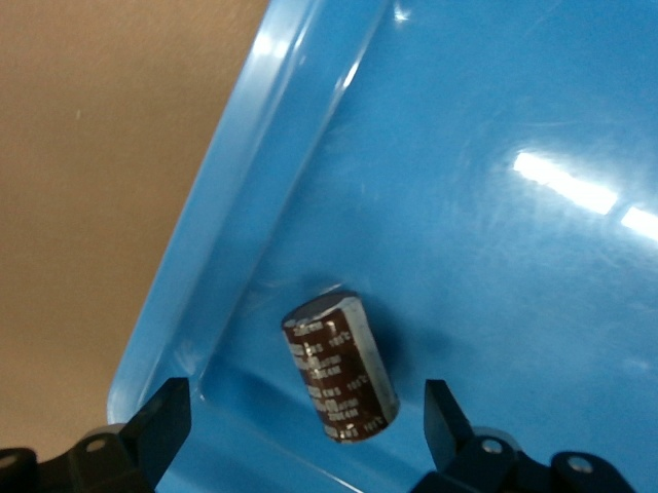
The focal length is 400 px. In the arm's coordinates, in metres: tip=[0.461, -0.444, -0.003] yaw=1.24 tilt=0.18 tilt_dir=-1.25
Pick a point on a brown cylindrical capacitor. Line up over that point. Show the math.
Brown cylindrical capacitor: pixel (341, 379)
Spot straight below the gripper: (308, 397)
Gap right in the image ≈ 0.018 m
Gap up in the image ≈ 0.026 m
Image right, in the arm's axes = (cos(yaw), sin(yaw)) = (cos(1.24), sin(1.24)) = (0.325, 0.946)
Image up, in the arm's axes = (-sin(yaw), cos(yaw)) = (-0.946, 0.325)
Move = gap right × image right + gap up × image up = 0.018 × (0.325, 0.946) + 0.026 × (-0.946, 0.325) = (-0.019, 0.025) m
New position = tip + move = (0.461, -0.444) + (-0.019, 0.025) = (0.442, -0.419) m
Distance to move = √((-0.019)² + 0.025²) = 0.031 m
Lined up before moving (within 0.02 m)? 0.031 ≥ 0.02, so no
